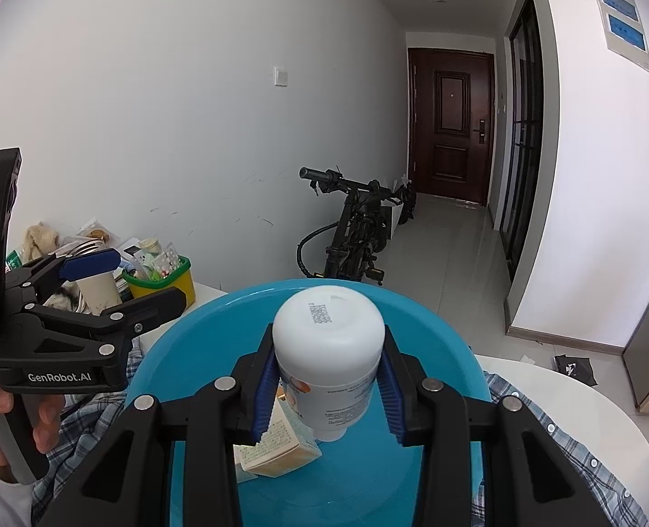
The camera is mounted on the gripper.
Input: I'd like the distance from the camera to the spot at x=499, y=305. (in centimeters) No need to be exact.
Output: around 159 cm
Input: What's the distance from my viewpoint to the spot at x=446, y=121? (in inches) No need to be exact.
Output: around 124 in
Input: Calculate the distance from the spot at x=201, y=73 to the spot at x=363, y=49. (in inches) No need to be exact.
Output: around 66 in
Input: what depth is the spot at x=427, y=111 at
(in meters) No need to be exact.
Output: around 3.22 m
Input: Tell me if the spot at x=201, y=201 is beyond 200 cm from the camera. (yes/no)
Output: no
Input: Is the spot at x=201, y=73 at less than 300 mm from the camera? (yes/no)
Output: no
